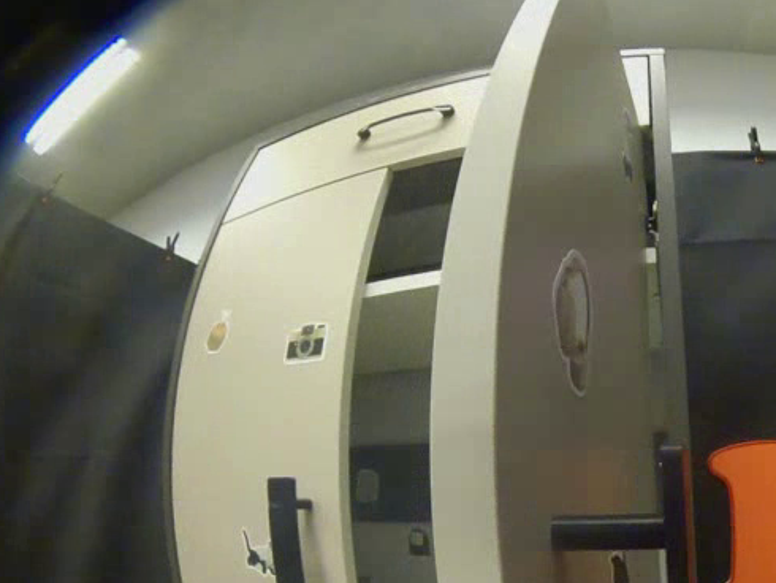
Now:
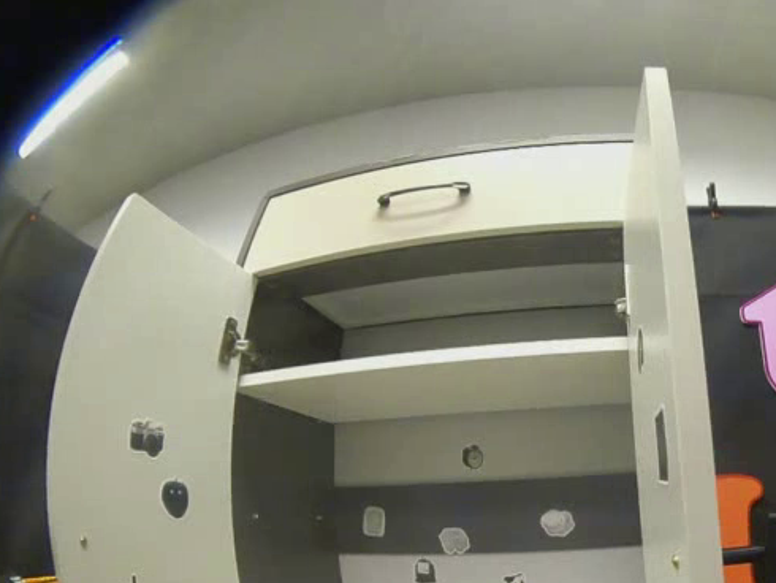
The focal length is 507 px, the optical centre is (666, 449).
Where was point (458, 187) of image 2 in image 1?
[440, 110]
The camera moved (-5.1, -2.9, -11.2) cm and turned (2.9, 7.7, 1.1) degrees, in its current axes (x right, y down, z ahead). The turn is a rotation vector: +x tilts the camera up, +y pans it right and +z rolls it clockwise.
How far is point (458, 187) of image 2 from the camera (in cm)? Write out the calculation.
Match in image 1: (440, 110)
Lens distortion: too large to triangulate
Estimated depth ≈ 47.0 cm
